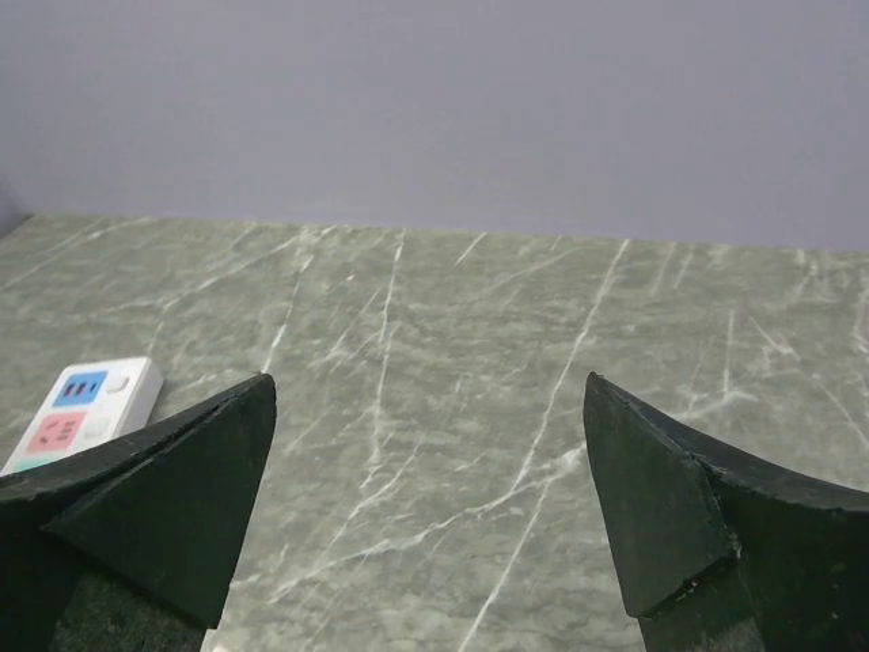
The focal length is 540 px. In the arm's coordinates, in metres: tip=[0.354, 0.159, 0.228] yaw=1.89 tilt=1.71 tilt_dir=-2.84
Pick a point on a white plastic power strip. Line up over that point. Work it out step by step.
White plastic power strip: at (98, 401)
Spot straight below the gripper: (484, 646)
Offset right in the image ≈ -0.296 m
Offset up in the image ≈ 0.167 m
Image right, in the arm's axes = (cos(yaw), sin(yaw)) = (cos(1.89), sin(1.89)) = (-0.314, 0.949)
Image up, in the arm's axes = (-sin(yaw), cos(yaw)) = (-0.949, -0.314)
Move = offset right × image right + offset up × image up = -0.296 × (-0.314, 0.949) + 0.167 × (-0.949, -0.314) = (-0.066, -0.333) m
New position = tip + move = (0.354, 0.159) + (-0.066, -0.333) = (0.288, -0.174) m
Distance to move = √((-0.066)² + (-0.333)²) = 0.339 m
Lined up before the move (within 0.02 m)? 0.339 ≥ 0.02, so no
